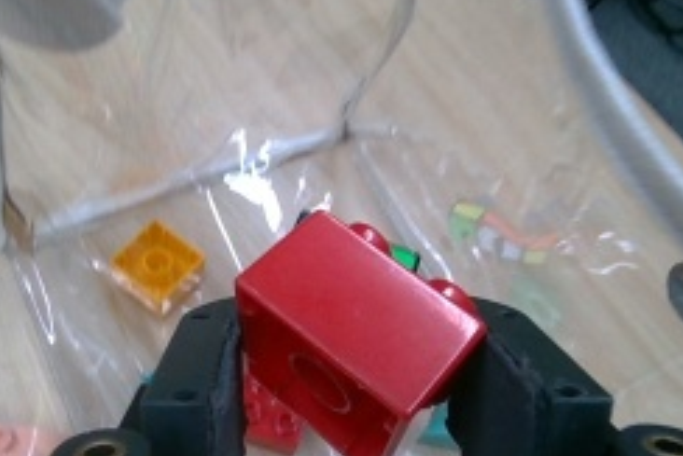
> If the wrist rolled 180 degrees so the camera is upside down, would the red brick at x=354, y=356 show up to the left or right of the orange brick at x=160, y=264?
left
> From the camera's view, the space between the orange brick at x=160, y=264 and the red brick at x=354, y=356 lies on which side of the red brick at x=354, y=356, left or right?
left
